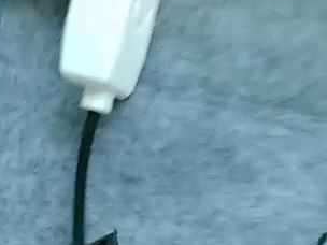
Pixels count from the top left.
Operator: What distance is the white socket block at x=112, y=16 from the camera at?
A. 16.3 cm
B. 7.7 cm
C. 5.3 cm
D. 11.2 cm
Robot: A. 16.3 cm
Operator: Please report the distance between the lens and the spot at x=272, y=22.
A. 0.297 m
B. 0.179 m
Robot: B. 0.179 m
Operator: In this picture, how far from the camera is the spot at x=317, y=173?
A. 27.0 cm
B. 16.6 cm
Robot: B. 16.6 cm
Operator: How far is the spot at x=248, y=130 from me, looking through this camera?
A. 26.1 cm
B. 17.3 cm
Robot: B. 17.3 cm
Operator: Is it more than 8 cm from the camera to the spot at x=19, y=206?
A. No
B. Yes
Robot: B. Yes
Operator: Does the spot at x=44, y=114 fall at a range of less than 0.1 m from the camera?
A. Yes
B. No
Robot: B. No
